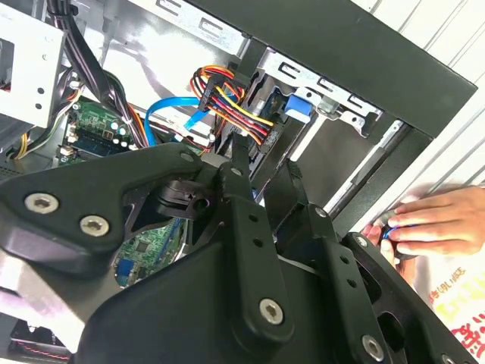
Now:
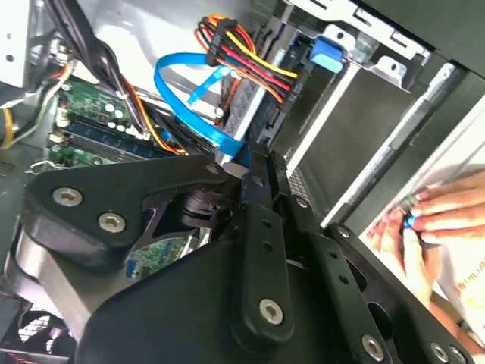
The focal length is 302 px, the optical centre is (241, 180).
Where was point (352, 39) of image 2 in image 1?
[318, 98]
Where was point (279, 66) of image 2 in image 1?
[259, 114]
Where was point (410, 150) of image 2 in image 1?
[368, 186]
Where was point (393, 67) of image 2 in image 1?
[354, 119]
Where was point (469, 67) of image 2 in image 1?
[413, 125]
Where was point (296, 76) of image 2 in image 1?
[272, 124]
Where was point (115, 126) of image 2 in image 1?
[119, 142]
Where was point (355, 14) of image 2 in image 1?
[319, 82]
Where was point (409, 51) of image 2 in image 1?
[364, 110]
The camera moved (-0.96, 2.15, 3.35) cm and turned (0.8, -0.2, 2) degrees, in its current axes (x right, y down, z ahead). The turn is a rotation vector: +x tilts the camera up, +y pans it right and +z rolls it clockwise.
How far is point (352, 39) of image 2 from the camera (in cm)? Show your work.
In image 1: (318, 98)
Lens distortion: small
Corrected for the turn = (318, 98) rotated by (-0.8, 0.2, -2) degrees = (316, 100)
Parallax in y = 100 - 39 = 61 px
Pixels from centre = 100 - 180 = -80 px
Depth = (focal length * move down - pixels from centre * move ahead) / parallax = (302 * 2.15 - (-80) * 3.35) / 61 = (649.3 - (-268)) / 61 = 917.3 / 61 = 15.0 cm
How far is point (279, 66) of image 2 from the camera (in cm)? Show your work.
In image 1: (259, 114)
Lens distortion: small
Corrected for the turn = (259, 114) rotated by (-0.8, 0.2, -2) degrees = (258, 118)
Parallax in y = 118 - 66 = 52 px
Pixels from centre = 118 - 180 = -62 px
Depth = (focal length * move down - pixels from centre * move ahead) / parallax = (302 * 2.15 - (-62) * 3.35) / 52 = (649.3 - (-207.7)) / 52 = 857 / 52 = 16.5 cm
